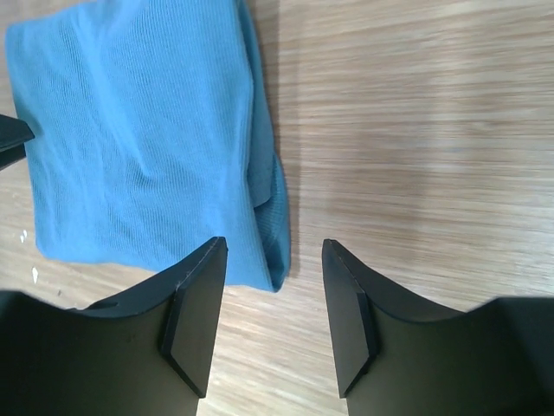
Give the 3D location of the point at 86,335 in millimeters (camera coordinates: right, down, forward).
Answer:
(-27, 18, 47)

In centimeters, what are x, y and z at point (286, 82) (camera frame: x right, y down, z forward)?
(0.4, -6.9, 18.7)

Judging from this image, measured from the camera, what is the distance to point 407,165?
0.538 ft

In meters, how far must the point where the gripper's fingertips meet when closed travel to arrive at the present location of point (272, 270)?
0.053

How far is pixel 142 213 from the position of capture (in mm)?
211

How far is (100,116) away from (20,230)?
0.746 ft

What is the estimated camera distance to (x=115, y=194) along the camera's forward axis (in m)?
0.218

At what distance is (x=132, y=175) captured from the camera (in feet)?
0.693

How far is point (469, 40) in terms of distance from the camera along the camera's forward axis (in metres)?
0.144

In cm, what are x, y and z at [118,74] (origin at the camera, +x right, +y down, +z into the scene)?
(-9.2, -7.6, 19.2)

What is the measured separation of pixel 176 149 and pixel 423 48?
0.138 meters

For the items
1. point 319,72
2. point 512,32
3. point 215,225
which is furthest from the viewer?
point 215,225

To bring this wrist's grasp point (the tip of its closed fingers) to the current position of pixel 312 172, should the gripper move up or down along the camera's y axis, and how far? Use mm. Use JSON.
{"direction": "up", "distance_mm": 37}

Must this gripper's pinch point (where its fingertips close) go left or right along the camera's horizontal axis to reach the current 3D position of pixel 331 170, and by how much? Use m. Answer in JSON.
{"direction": "right", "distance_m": 0.032}

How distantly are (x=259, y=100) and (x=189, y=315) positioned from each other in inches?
4.99

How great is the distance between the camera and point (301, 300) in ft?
0.668

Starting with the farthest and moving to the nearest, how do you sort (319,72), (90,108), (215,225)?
(90,108), (215,225), (319,72)

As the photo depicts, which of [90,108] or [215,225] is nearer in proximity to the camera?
[215,225]

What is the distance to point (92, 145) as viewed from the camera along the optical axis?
0.224m

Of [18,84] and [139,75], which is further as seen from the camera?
[18,84]

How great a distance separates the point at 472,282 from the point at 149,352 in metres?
0.149

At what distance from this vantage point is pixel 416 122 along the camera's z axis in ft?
0.522

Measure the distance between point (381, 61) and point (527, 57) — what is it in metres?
0.059

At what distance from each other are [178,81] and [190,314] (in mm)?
136

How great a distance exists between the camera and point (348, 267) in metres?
0.108

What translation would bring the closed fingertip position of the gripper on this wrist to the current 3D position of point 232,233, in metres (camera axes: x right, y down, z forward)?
(-0.023, -0.003, 0.042)

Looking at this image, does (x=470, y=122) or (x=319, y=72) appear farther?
(x=319, y=72)
